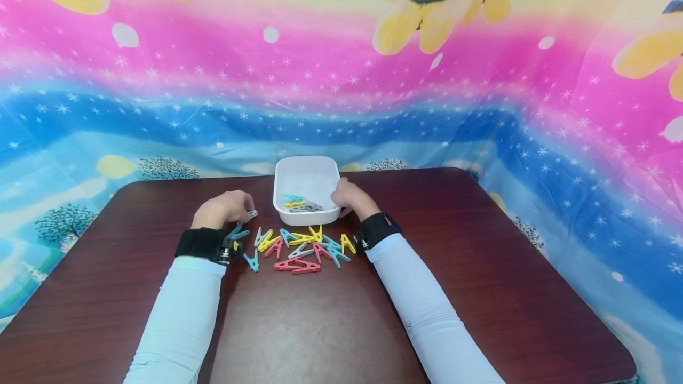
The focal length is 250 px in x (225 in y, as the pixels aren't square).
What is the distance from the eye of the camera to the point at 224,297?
452 mm

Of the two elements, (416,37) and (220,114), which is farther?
(220,114)

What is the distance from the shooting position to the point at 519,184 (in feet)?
1.995

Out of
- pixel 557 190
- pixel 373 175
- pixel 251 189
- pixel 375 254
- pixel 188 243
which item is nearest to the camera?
pixel 188 243

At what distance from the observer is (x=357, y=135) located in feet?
2.127

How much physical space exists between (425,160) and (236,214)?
0.565 meters

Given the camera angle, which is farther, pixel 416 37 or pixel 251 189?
pixel 251 189

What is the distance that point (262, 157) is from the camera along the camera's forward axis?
2.228ft

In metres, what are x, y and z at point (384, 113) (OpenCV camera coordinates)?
(0.112, -0.209, 0.600)

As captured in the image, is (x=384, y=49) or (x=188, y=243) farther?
(x=384, y=49)

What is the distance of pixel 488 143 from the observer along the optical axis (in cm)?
74.9

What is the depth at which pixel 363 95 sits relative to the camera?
1.778 feet

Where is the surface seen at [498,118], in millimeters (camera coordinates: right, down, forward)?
(445, -226, 694)

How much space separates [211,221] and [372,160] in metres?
0.488

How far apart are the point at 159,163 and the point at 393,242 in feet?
2.023

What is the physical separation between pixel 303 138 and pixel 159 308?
1.538ft

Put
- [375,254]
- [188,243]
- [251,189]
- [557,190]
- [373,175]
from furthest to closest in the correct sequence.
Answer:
[373,175] > [251,189] > [557,190] > [375,254] > [188,243]

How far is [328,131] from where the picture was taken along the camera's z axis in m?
0.621

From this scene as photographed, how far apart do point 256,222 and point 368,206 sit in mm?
275

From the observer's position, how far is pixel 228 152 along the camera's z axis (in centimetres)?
63.9

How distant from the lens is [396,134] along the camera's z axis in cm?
69.9

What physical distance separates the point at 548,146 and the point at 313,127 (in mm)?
520

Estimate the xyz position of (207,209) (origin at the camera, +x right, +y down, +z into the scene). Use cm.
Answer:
(-22.7, 3.5, 43.8)
